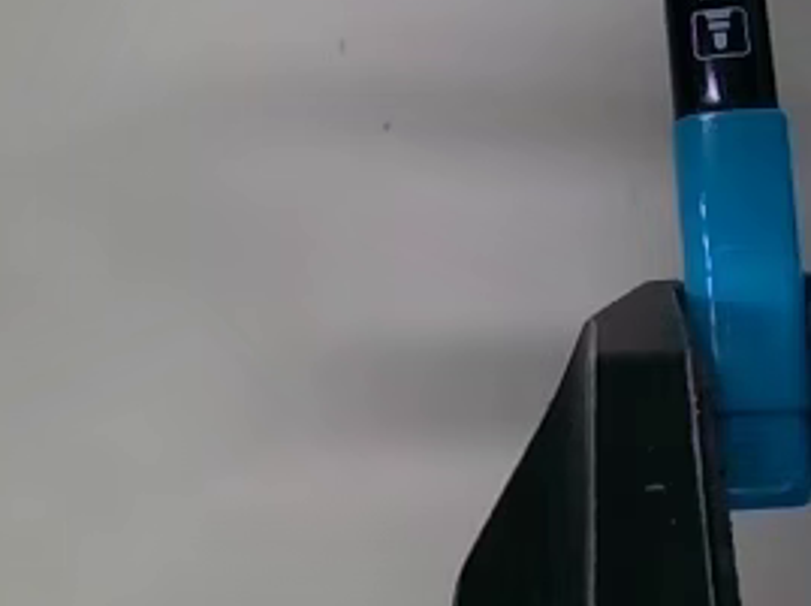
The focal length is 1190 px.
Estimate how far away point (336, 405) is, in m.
0.158
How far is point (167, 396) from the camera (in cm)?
15.6
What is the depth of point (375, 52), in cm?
17.6
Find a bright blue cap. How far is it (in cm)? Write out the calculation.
Location: (731, 239)
Endpoints: (728, 113), (767, 506)
Apparent size = √((767 - 728)² + (506 - 113)²) = 395 px
True size ≈ 3.3 cm
Depth = focal length · true size / apparent size = 1190 · 3.3 / 395 = 9.9 cm
